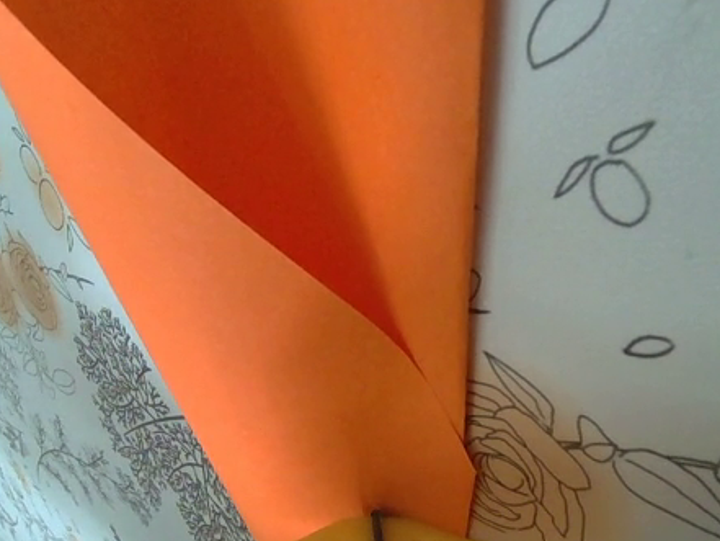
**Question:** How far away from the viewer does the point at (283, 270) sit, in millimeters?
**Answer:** 74

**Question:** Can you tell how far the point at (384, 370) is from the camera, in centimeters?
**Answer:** 7.5

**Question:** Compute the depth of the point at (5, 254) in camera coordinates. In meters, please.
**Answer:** 0.182

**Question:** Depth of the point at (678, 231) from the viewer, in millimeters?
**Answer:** 49

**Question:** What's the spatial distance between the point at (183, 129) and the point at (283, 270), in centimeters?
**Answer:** 1.9

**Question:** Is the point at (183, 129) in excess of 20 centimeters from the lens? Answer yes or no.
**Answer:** No

